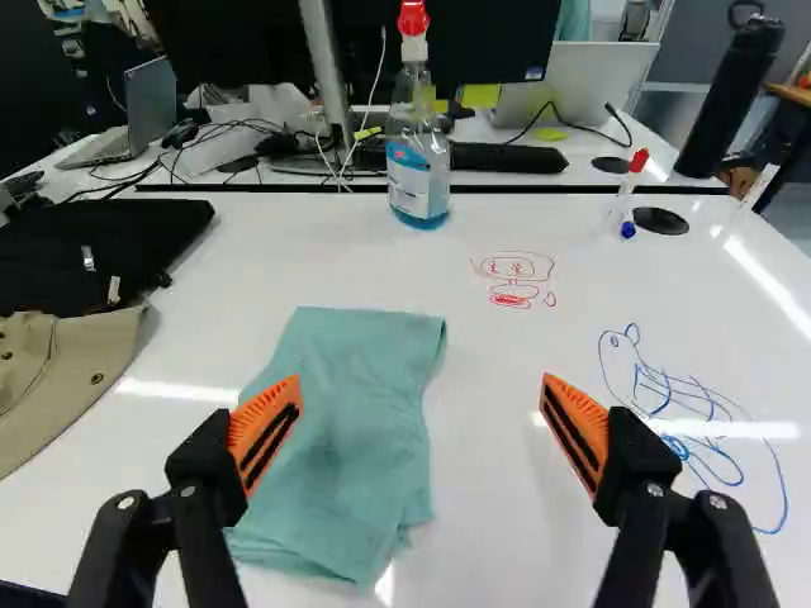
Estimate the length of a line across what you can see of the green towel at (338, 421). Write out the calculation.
Physical size: about 22.2 cm
Opposite edges: (325, 575), (348, 311)
Size in the image = sqrt((348 - 325)^2 + (575 - 311)^2) = 265 px
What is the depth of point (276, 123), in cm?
70.8
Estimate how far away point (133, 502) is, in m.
0.102
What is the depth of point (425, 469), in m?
0.241
